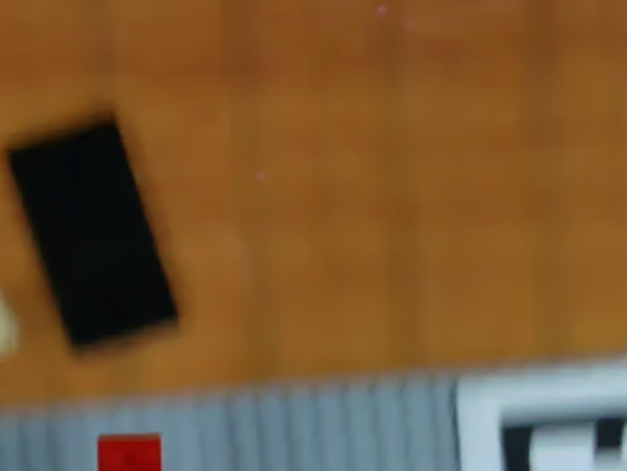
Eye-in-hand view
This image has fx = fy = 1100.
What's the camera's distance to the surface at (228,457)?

308 millimetres

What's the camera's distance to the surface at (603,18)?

318 millimetres

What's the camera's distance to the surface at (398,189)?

312 millimetres

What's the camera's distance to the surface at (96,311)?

299 millimetres

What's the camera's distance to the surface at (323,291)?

311 millimetres

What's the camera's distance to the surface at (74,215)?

297 millimetres

